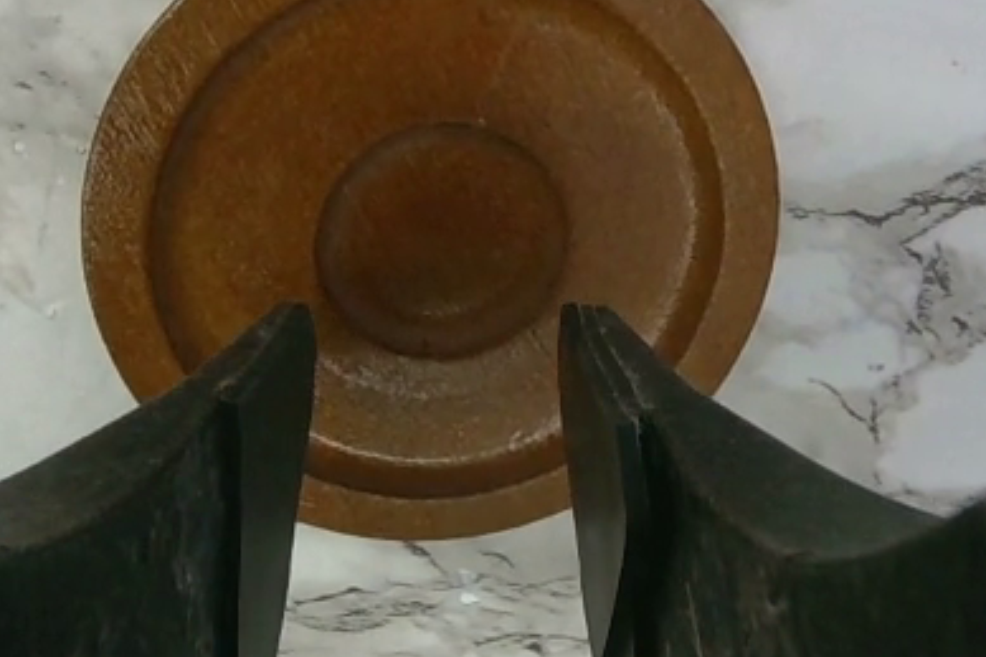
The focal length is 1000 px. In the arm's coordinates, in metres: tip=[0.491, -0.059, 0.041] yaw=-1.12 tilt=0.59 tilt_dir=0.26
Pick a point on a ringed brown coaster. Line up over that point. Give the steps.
Ringed brown coaster: at (439, 115)
Spot straight below the gripper: (426, 283)
Gap right in the picture: about 0.003 m
Gap up in the picture: about 0.029 m
Picture right, in the arm's axes = (cos(yaw), sin(yaw)) = (cos(-1.12), sin(-1.12)) = (0.436, -0.900)
Picture up, in the arm's axes = (-sin(yaw), cos(yaw)) = (0.900, 0.436)
Move = gap right * picture right + gap up * picture up = 0.003 * (0.436, -0.900) + 0.029 * (0.900, 0.436) = (0.027, 0.010) m
Target = tip + move = (0.491, -0.059) + (0.027, 0.010) = (0.518, -0.049) m
Length of the move = sqrt(0.027^2 + 0.010^2) = 0.029 m
Lined up to begin with (within 0.02 m)? 0.029 >= 0.02, so no
